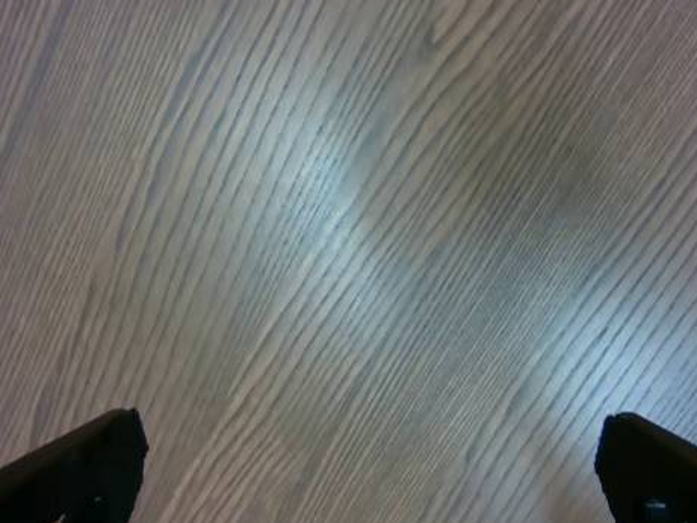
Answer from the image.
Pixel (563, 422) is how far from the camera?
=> 33.1 cm.
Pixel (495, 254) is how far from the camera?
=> 31.1 cm.
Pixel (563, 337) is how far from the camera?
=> 31.8 cm.
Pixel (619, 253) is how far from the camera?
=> 30.2 cm.
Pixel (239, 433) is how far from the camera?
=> 36.0 cm.
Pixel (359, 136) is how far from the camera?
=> 30.5 cm.
